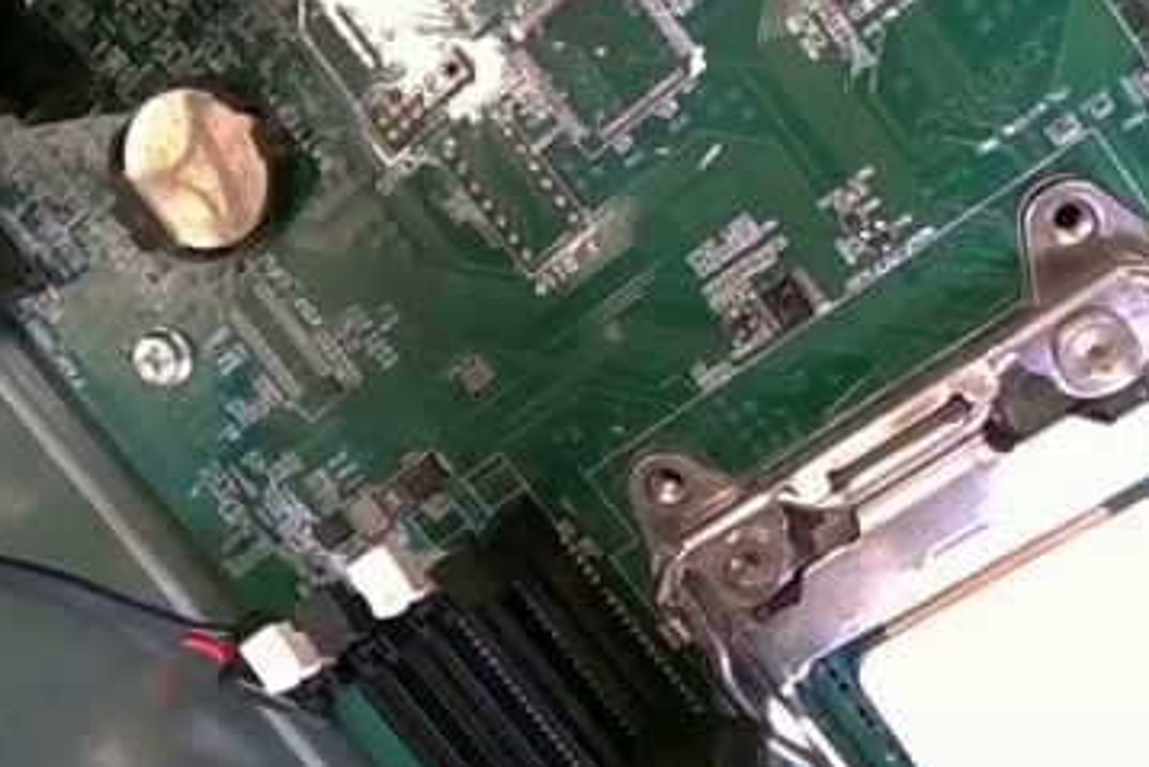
Prompt: Would the coin battery at pixel <197, 171> sit on the right once the photo is rotated through 180 degrees?
Response: yes

Prompt: Zoomed in at the top of this image and scrolling down, which of the coin battery at pixel <197, 171> or the cpu comes into view first?
Response: the coin battery

Prompt: To slide the cpu away from the centre of the photo, which side of it should I push, left or right?
Response: left

Prompt: Would the coin battery at pixel <197, 171> be on the right or left hand side of a person facing the camera head-on?
Response: right

Prompt: If someone viewed this photo upside down, would the cpu look higher than the coin battery at pixel <197, 171> to them?
Response: yes

